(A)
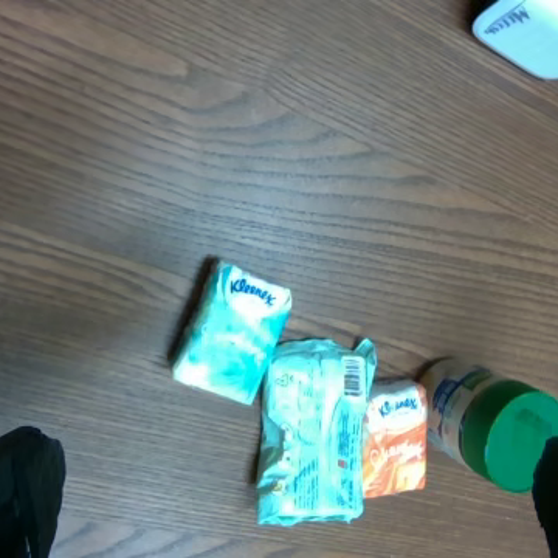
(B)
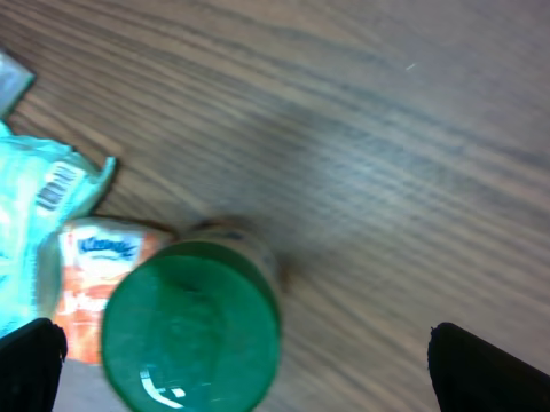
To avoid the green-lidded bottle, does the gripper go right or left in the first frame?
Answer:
left
